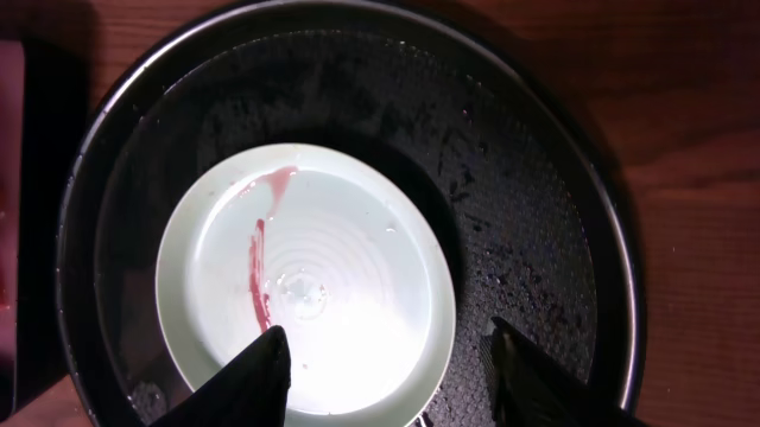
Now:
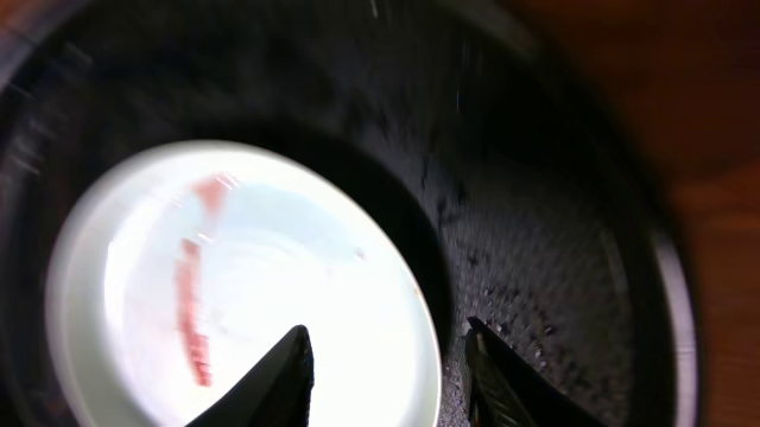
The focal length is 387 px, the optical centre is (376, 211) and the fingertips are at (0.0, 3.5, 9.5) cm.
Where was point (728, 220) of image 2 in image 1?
[662, 192]
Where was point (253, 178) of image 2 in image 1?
[312, 169]
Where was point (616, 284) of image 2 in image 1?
[582, 242]
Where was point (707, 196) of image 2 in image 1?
[646, 175]
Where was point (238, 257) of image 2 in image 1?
[296, 231]
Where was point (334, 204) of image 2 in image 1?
[374, 186]
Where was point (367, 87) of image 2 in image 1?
[398, 100]
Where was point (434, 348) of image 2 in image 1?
[449, 295]
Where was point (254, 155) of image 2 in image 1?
[315, 152]
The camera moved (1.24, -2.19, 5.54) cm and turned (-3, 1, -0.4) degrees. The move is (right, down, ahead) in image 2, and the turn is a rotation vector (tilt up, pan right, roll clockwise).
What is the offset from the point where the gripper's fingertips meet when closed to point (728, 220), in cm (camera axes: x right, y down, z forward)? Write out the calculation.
Match in image 1: (662, 192)
Lens distortion: small
Without the rotation = (662, 192) rotated by (3, -1, 0.4) degrees = (653, 174)
Shift in x = 653 - 728 = -75 px
Pixels from centre = 653 - 376 = 277 px
Depth = (focal length * move right - pixels from centre * move ahead) / shift = (387 * 1.24 - 277 * 5.54) / (-75) = (479.88 - 1534.58) / (-75) = -1054.7 / (-75) = 14.1 cm
Right of the camera ≈ 13.0 cm
Down from the camera ≈ 0.3 cm
From the fingertips = (right, down, depth) - fingertips = (13.0, 0.3, 14.1) - (0.0, 3.5, 9.5) = (13.0, -3.2, 4.6) cm
Between the fingers? no
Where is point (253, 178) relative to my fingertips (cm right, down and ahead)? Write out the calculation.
Match in image 1: (312, 169)
Lens distortion: small
Without the rotation = (312, 169) rotated by (3, -1, 0.4) degrees = (305, 148)
Shift in x = 305 - 253 = 52 px
Pixels from centre = 305 - 376 = -71 px
Depth = (focal length * move right - pixels from centre * move ahead) / shift = (387 * 1.24 - (-71) * 5.54) / 52 = (479.88 - (-393.34)) / 52 = 873.22 / 52 = 16.8 cm
Right of the camera = (x - centre x) * depth / focal length = (253 - 376) * 16.8 / 387 = -5.3 cm
Down from the camera = (y - centre y) * depth / focal length = (178 - 211) * 16.8 / 387 = -1.4 cm
From the fingertips = (right, down, depth) - fingertips = (-5.3, -1.4, 16.8) - (0.0, 3.5, 9.5) = (-5.3, -4.9, 7.3) cm
Between the fingers? no
